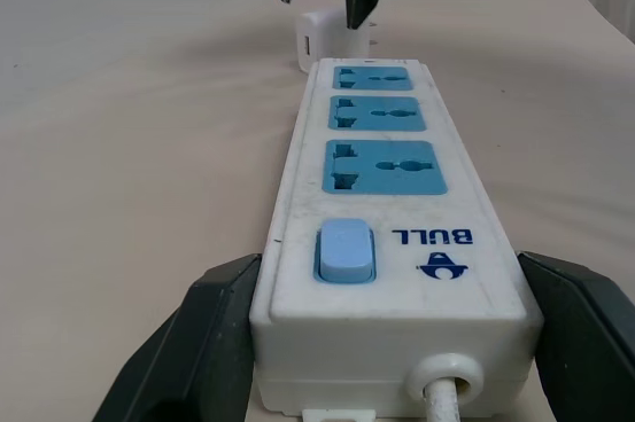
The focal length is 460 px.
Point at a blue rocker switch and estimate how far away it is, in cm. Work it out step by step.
Position in the image: (347, 250)
Edge pixels: (316, 251), (374, 251)
Apparent size = 374 - 316 = 58 px
True size ≈ 1.2 cm
Distance from the camera = focal length × true size / apparent size = 460 × 1.2 / 58 = 9.5 cm
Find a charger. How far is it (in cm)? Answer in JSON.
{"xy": [334, 37], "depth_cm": 28.7}
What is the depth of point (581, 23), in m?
0.452
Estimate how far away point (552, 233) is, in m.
0.172
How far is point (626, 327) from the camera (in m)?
0.067
